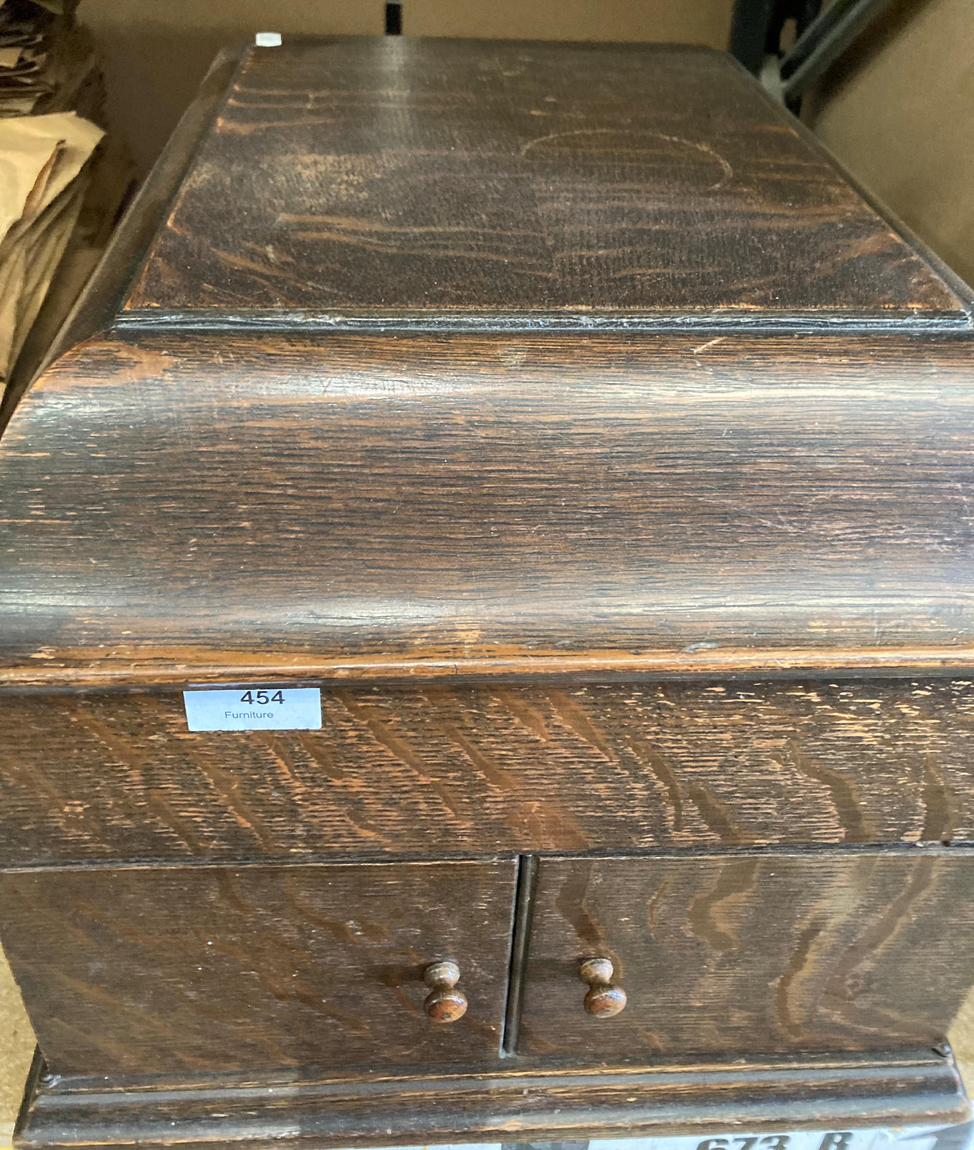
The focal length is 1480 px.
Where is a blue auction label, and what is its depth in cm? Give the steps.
Pixel: (254, 709)
Endpoints: (186, 710), (320, 707)
Apparent size = √((320 − 186)² + (710 − 707)²) = 134 px
Actual size ≈ 5.5 cm
Depth = focal length × actual size ÷ apparent size = 1480 × 5.5 ÷ 134 = 60.7 cm
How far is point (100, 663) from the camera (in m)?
0.587
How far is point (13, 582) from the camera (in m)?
0.589
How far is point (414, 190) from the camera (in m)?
0.725
